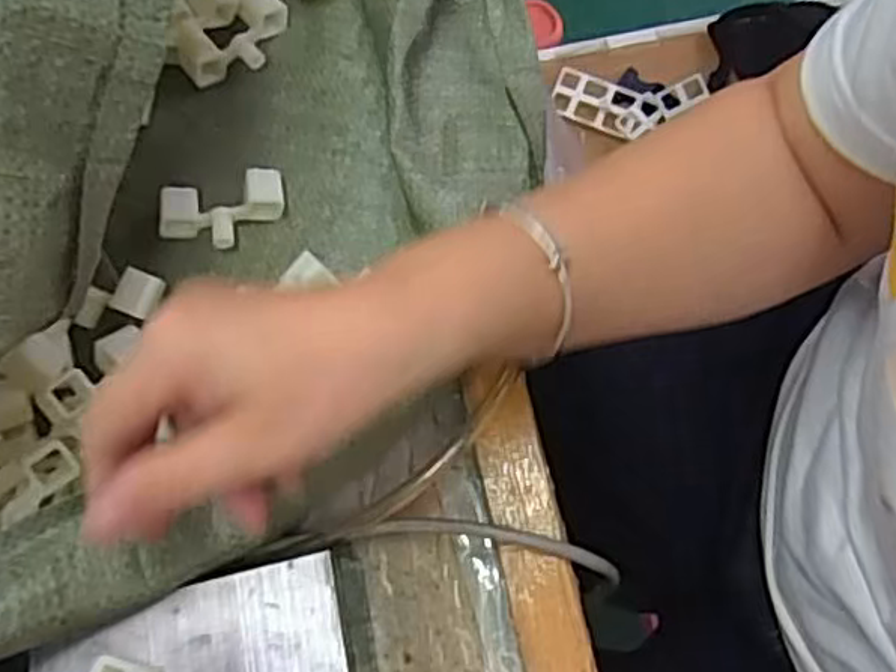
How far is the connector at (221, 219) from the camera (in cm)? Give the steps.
Opposite edges: (158, 227), (286, 200)
Real size ≈ 6.6 cm
Size in pixels = √((286 − 158)² + (227 − 200)²) = 131 px
Focal length ≈ 930 px
Depth = focal length × real size ÷ size in pixels = 930 × 6.6 ÷ 131 = 46.9 cm
